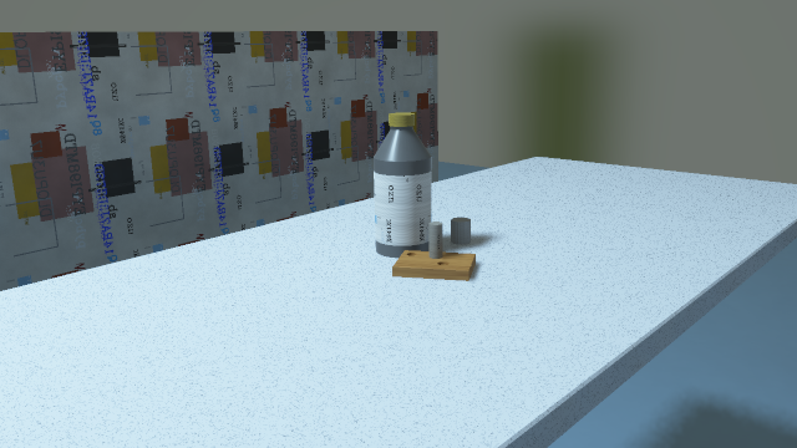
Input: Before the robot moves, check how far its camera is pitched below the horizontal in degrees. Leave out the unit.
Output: 15
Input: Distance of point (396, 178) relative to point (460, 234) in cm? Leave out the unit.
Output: 12.3
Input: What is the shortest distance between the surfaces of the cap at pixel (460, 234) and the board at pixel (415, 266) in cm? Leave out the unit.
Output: 7.1
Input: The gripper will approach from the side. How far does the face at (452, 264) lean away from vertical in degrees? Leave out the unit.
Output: 88
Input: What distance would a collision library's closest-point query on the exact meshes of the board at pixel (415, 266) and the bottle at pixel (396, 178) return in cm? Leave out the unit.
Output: 0.6
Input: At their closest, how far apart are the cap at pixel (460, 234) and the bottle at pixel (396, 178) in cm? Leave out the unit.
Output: 3.2
